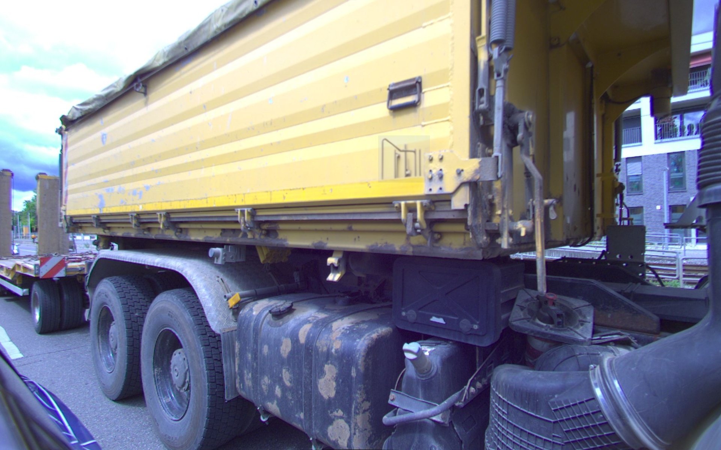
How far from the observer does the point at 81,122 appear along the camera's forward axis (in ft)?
11.7

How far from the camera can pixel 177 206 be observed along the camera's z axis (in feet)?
7.73

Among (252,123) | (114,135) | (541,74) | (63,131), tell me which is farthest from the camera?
(63,131)

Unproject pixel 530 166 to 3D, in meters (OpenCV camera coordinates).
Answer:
(0.59, -0.19, 1.26)

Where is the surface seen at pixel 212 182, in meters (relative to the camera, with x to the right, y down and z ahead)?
(-0.67, -0.19, 1.77)

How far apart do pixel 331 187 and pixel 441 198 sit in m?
0.70

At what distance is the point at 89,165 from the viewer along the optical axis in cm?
337

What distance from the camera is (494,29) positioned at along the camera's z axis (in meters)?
1.02

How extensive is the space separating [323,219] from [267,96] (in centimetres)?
54

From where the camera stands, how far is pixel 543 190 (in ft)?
4.05

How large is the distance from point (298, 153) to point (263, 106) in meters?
0.32

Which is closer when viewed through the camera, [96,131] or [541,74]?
[541,74]

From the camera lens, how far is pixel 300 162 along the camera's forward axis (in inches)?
73.9

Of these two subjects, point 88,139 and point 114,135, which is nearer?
point 114,135

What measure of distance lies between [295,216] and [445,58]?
31.4 inches

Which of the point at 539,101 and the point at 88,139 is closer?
the point at 539,101

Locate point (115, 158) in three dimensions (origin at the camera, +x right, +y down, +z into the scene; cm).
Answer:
(-187, -50, 292)

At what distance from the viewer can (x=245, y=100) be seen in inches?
61.5

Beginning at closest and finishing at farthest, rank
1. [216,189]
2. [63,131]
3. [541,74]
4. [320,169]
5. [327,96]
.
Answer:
[541,74] < [327,96] < [320,169] < [216,189] < [63,131]

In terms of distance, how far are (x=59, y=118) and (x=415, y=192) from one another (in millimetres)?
4341

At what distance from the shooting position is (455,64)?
1.17 m

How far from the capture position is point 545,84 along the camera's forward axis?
1.25 meters

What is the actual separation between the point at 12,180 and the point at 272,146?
14602 mm
